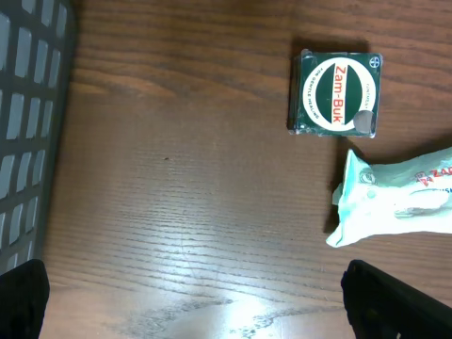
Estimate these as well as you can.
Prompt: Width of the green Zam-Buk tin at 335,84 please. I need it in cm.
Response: Approximately 6.5cm.

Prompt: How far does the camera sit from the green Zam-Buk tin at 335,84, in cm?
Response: Close to 23.3cm.

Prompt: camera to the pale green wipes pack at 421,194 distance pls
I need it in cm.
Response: It's 22.5cm away.

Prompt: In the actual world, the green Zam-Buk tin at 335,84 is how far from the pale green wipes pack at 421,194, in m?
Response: I get 0.104m.

